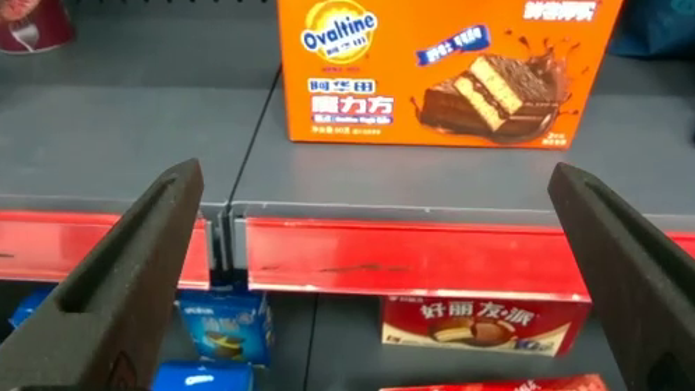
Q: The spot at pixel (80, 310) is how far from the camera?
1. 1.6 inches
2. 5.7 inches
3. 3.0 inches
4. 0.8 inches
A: 3.
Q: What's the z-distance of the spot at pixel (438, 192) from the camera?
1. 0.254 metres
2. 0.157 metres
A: 1.
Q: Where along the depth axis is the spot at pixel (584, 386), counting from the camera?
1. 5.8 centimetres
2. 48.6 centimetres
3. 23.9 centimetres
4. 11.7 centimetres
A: 2.
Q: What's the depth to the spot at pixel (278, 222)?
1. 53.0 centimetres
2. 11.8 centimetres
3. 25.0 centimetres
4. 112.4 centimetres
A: 3.
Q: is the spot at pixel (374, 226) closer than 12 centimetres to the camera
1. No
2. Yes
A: 1.
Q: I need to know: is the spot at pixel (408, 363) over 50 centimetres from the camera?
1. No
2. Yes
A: 2.
